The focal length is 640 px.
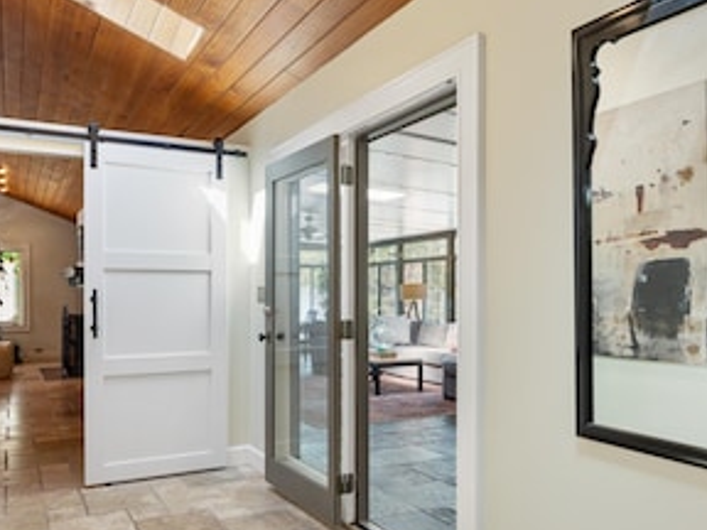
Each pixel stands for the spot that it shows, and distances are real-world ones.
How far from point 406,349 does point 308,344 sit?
15.8 feet

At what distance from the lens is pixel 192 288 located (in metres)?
4.16

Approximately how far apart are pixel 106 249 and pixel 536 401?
2824mm

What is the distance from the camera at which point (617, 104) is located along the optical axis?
5.90 feet

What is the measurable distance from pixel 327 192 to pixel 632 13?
5.84 feet

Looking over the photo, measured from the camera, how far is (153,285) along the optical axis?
403 centimetres

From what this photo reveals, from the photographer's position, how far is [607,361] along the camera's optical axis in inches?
70.7

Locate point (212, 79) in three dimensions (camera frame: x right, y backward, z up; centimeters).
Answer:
(-82, -376, 106)

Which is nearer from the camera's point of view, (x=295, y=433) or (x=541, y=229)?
(x=541, y=229)

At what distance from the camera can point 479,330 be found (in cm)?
227

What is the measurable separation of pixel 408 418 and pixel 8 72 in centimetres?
428

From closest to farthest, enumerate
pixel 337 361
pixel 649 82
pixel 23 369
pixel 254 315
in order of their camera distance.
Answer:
1. pixel 649 82
2. pixel 337 361
3. pixel 254 315
4. pixel 23 369

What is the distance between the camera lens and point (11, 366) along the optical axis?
29.3ft

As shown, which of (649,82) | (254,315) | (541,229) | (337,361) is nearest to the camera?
(649,82)

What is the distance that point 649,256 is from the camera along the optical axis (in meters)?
1.68

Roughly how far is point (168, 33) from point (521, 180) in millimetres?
2272

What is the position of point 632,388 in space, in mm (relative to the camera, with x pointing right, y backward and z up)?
(755, -1727, -343)

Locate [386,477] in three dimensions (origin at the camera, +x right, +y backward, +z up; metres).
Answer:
(0.21, -4.06, -1.39)

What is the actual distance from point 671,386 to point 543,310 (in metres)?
0.47

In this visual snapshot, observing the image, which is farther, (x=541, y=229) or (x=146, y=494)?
(x=146, y=494)

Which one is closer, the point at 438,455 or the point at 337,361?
the point at 337,361

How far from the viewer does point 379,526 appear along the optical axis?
3.19m

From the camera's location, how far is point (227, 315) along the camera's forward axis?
4282mm
